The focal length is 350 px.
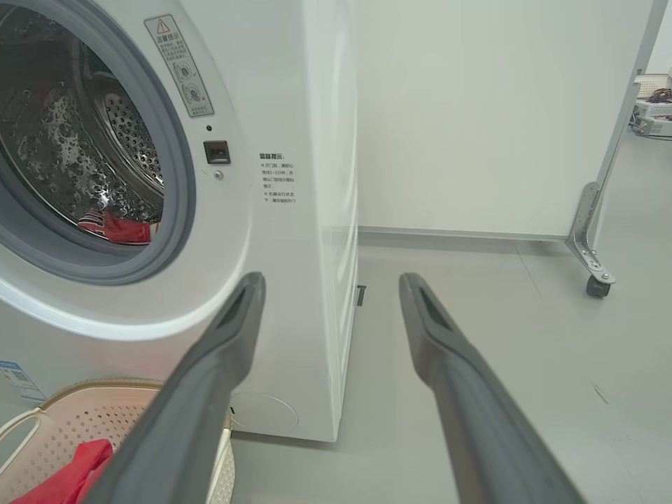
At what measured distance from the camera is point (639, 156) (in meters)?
1.930

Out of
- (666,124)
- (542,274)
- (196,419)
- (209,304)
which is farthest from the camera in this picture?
(666,124)

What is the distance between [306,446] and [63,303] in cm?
41.8

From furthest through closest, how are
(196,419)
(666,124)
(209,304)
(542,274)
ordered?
(666,124)
(542,274)
(209,304)
(196,419)

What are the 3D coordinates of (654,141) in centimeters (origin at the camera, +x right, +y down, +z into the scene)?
(204.4, -71.3, 228.3)

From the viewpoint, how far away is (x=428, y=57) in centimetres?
79.8

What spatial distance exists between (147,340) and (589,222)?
3.444 feet

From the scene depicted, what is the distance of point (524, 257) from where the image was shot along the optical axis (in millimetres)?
1020

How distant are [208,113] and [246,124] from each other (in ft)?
0.145

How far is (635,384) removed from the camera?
2.037 feet

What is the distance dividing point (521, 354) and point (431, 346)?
28.57 inches

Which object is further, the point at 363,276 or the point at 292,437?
the point at 363,276

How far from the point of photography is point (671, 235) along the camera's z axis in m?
1.108

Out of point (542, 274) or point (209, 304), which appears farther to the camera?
point (542, 274)

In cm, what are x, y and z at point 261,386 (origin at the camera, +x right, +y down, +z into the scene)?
(-10.4, 18.6, 45.4)

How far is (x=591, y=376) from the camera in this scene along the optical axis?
2.107 feet

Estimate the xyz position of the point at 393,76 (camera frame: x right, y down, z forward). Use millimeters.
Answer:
(128, -403, 825)

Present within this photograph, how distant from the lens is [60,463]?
0.439 meters

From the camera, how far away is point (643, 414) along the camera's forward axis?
56.6 centimetres

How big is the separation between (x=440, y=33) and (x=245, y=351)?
2.893 feet

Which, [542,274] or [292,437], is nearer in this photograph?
[292,437]

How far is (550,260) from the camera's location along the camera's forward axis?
1.001 metres

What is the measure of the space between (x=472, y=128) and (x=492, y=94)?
0.260ft
